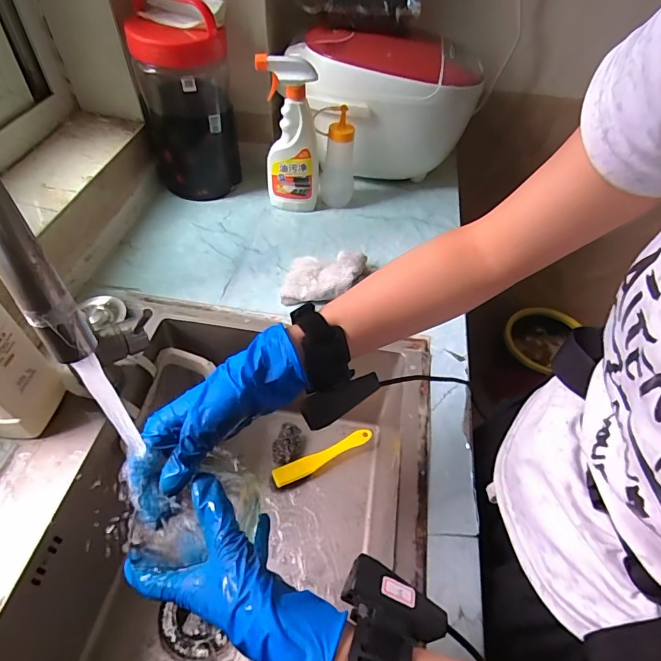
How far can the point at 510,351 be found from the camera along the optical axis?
4.432ft

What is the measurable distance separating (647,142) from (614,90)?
1.43 inches

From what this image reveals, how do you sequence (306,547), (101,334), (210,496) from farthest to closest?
(306,547) → (101,334) → (210,496)

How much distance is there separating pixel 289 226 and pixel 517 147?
726 millimetres

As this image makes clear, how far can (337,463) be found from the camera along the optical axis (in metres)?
0.707

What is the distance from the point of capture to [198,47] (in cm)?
67.1

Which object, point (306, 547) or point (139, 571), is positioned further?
point (306, 547)

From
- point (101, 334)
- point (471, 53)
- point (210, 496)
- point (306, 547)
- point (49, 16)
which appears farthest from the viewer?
point (471, 53)

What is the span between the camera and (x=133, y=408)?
0.573m

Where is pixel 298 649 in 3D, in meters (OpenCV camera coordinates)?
(-0.018, 0.183, 0.252)

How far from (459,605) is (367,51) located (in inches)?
32.93

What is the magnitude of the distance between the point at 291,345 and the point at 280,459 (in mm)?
404

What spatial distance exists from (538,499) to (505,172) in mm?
1059

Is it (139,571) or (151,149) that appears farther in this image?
(151,149)

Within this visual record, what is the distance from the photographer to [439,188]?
3.039 feet

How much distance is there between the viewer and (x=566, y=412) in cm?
37.0

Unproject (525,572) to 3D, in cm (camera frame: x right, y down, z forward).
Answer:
(16.6, 20.7, 37.6)

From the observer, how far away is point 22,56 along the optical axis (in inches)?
27.92

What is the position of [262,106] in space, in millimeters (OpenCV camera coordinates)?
(-136, -449, 883)

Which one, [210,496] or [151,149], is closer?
[210,496]

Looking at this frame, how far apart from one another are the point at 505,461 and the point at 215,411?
0.276 metres

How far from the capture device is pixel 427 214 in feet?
2.773

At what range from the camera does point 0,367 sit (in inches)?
17.54
